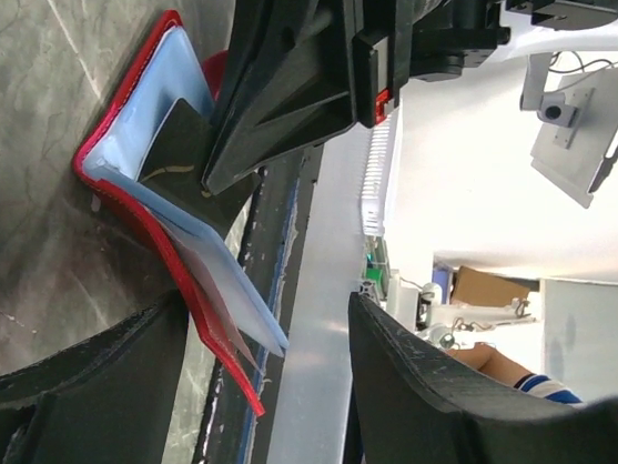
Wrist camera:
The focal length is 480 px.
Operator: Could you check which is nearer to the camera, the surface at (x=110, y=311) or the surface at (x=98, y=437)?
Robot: It's the surface at (x=98, y=437).
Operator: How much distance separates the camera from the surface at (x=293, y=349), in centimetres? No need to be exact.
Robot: Approximately 42 cm.
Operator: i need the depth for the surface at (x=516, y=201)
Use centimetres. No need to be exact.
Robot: Maybe 173 cm.
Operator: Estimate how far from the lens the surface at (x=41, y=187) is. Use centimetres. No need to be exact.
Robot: Roughly 15 cm from the viewpoint.
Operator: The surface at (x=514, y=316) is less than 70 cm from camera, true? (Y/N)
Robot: N
